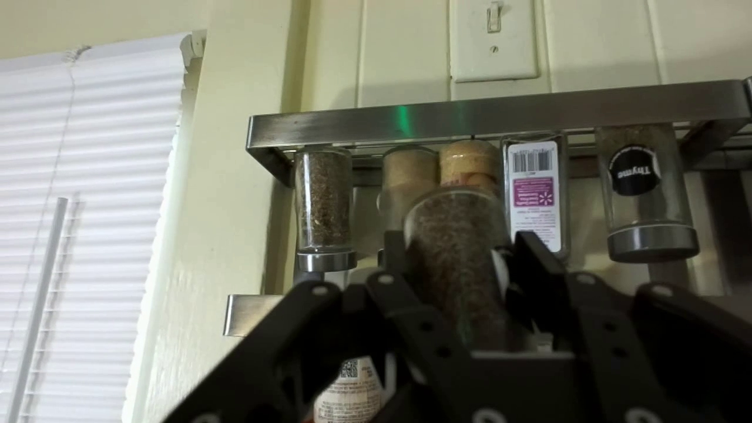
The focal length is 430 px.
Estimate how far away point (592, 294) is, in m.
0.12
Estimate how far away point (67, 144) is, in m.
0.54
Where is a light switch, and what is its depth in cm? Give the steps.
Pixel: (492, 25)
Edges: (450, 41), (534, 41)
Size in pixels = 534 - 450 = 84 px
Real size: about 7.2 cm
Depth = focal length * real size / size in pixels = 430 * 7.2 / 84 = 36.9 cm
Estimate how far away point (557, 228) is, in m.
0.27
